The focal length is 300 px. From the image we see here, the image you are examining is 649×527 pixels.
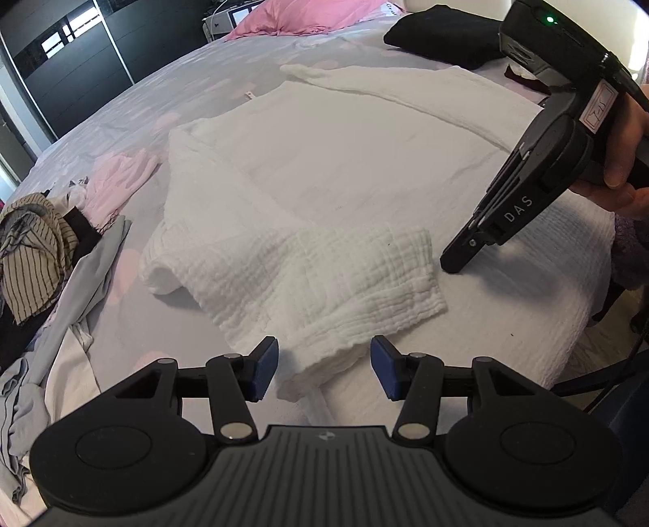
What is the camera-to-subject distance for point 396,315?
194 millimetres

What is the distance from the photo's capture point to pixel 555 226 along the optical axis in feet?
0.74

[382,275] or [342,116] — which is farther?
[342,116]

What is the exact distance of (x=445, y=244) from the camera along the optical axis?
0.23m

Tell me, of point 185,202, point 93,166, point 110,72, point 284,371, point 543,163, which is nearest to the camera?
point 543,163

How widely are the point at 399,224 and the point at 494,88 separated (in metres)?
0.31

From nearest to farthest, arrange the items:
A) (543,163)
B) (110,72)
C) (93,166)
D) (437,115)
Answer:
1. (543,163)
2. (437,115)
3. (93,166)
4. (110,72)

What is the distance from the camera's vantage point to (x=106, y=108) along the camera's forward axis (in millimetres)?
934

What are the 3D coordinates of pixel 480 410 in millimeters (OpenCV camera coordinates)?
(38, 34, 62)

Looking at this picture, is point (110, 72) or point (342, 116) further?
point (110, 72)

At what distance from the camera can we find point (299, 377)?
16.2cm

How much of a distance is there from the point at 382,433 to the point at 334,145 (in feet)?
1.08

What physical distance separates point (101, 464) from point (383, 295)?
0.18 m

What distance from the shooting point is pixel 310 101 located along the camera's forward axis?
16.36 inches

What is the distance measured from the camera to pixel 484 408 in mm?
62

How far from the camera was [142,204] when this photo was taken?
1.158 feet

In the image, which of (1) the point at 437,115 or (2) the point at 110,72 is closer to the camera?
(1) the point at 437,115

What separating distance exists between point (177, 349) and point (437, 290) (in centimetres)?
21.2

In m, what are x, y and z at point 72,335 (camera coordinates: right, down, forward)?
(-0.262, 0.067, 0.226)

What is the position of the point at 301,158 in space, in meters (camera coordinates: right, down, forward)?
(-0.028, -0.128, 0.328)

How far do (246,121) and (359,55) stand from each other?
0.35 m

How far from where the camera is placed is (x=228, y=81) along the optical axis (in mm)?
598

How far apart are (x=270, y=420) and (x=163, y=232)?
0.678ft
